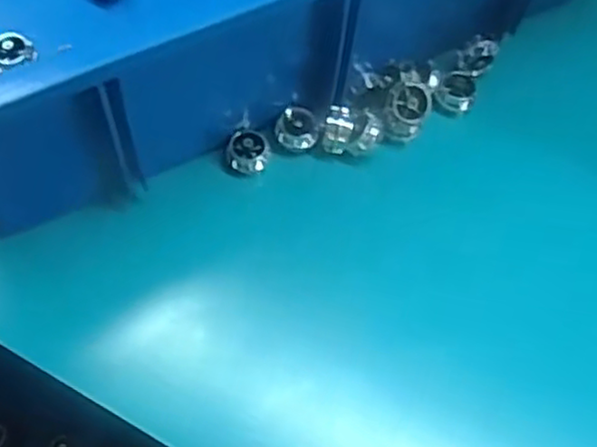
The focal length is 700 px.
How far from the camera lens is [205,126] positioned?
1.350ft

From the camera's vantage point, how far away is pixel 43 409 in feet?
1.807

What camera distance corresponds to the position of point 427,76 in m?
0.444

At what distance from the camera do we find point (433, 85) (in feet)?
1.462

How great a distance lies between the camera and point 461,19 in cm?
44.5
